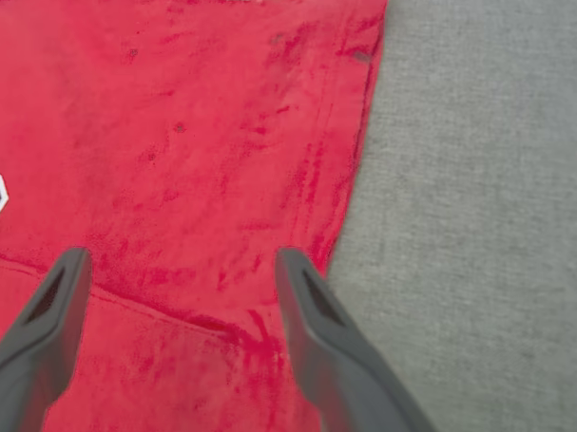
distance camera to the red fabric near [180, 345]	6 inches
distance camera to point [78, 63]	9 inches
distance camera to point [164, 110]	8 inches
